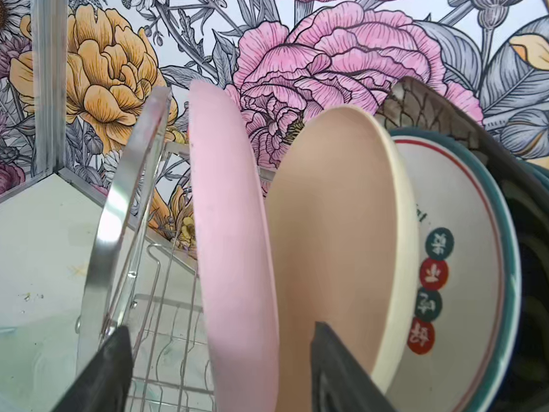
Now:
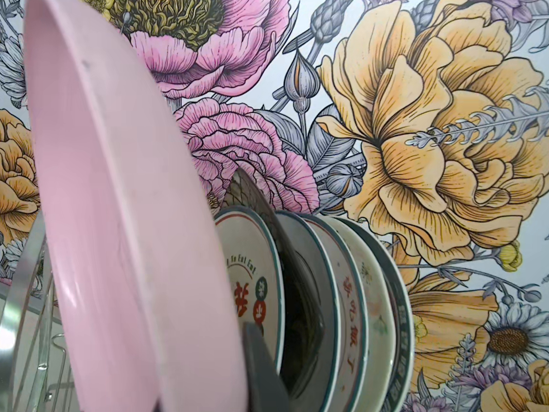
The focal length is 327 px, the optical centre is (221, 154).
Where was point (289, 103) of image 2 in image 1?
[471, 13]
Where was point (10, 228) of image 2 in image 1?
[110, 138]
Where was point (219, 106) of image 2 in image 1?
[363, 14]
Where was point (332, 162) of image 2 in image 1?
[520, 106]
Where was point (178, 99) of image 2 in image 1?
[310, 2]
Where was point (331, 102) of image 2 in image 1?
[545, 13]
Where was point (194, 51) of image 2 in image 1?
out of view
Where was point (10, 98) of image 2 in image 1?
out of view
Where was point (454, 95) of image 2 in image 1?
out of view
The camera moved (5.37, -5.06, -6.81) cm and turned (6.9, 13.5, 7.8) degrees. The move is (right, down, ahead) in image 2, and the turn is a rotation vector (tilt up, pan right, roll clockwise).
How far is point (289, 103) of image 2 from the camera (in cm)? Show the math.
Match in image 1: (471, 13)
Lens distortion: small, but non-square pixels can throw off triangulation
Depth by eye ≈ 46.0 cm
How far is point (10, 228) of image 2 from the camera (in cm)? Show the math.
Match in image 1: (110, 138)
Lens distortion: small, but non-square pixels can throw off triangulation
Depth by eye ≈ 64.0 cm
